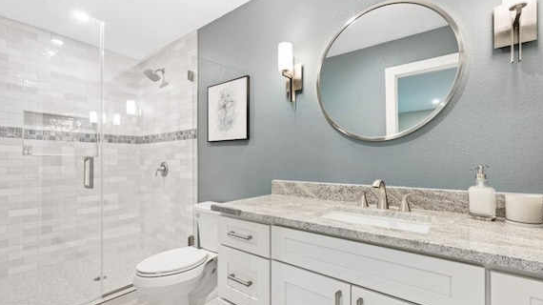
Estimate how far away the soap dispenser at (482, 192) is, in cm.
103.5
